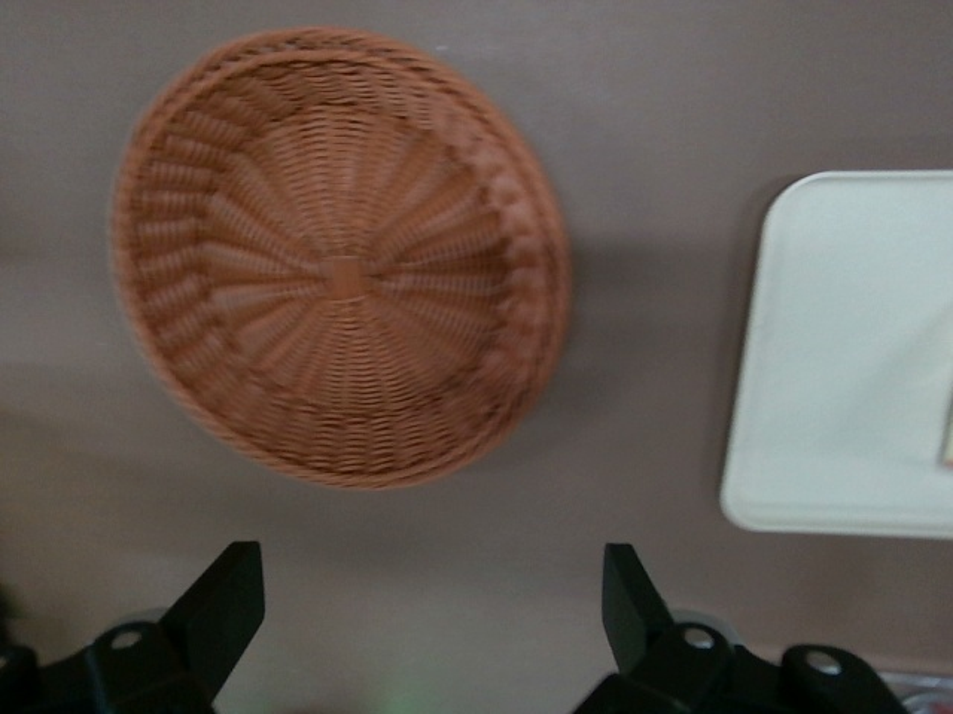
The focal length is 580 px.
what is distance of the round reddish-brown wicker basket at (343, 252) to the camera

394 mm

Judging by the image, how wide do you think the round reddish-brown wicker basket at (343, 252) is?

286 mm

